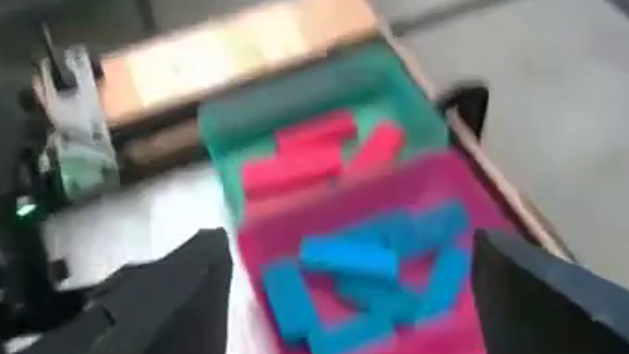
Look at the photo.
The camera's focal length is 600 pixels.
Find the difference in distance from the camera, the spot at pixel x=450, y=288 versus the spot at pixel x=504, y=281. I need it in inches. 14.3 inches.
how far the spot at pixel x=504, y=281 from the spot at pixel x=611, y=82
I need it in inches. 68.3 inches.
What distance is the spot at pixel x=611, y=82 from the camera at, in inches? 64.0 inches.
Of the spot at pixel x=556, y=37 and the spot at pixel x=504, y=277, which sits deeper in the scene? The spot at pixel x=556, y=37.
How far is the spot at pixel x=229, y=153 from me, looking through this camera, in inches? 22.6 inches.
